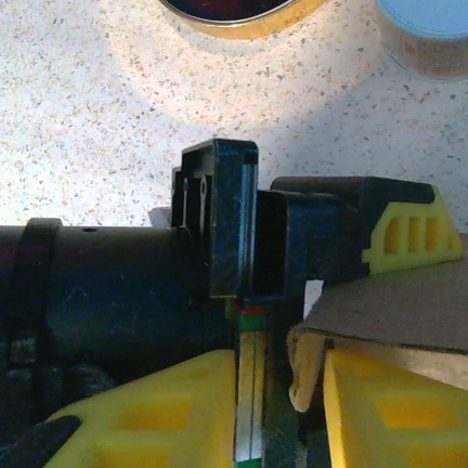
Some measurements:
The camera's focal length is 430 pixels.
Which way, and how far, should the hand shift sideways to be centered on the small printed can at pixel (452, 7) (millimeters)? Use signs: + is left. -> -73
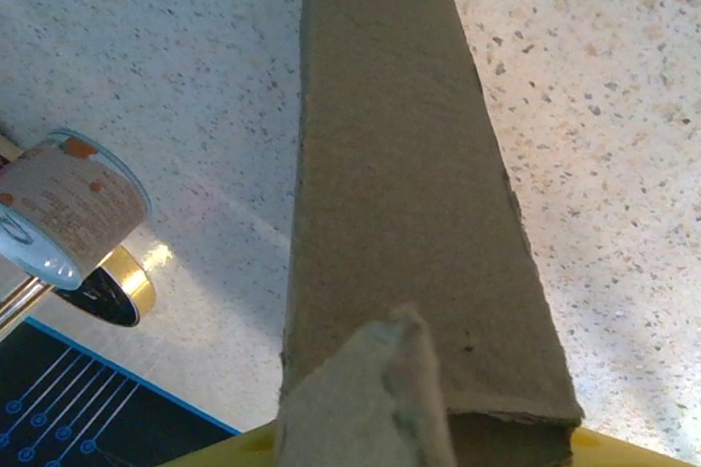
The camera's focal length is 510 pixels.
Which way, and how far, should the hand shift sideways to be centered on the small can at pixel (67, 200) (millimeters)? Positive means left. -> 193
